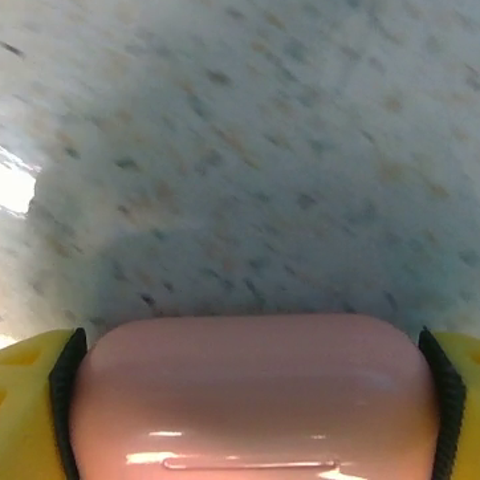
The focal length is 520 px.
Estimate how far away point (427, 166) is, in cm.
8.4
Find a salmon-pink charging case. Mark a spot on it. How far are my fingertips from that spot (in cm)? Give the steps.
Where the fingertips would meet: at (254, 361), depth ≈ 9.3 cm
Salmon-pink charging case: at (269, 398), depth ≈ 7.4 cm
Forward = object depth - fingertip depth = 7.4 - 9.3 = -1.9 cm
Right of the fingertips ≈ 0.2 cm
Down from the fingertips ≈ -0.2 cm
Distance = √(forward² + right² + down²) = √((-1.9)² + 0.2² + (-0.2)²) = 1.9 cm
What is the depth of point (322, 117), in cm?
8.2
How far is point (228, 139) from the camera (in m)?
0.083
